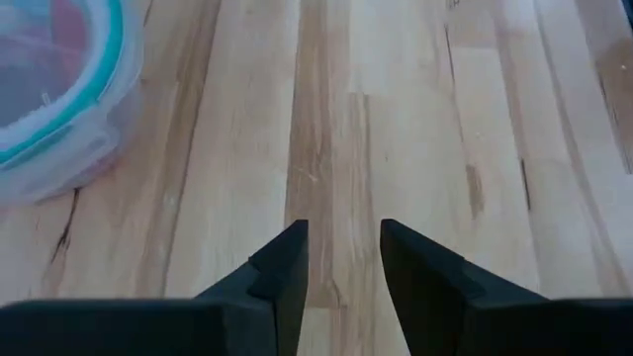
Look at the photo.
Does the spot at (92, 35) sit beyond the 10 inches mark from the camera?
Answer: nope
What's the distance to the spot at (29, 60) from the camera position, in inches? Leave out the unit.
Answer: 9.1
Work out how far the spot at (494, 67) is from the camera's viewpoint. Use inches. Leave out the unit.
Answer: 10.9
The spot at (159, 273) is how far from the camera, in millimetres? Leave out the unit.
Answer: 188
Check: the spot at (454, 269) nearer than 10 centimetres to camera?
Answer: yep
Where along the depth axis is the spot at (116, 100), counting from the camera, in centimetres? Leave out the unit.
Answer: 15.9
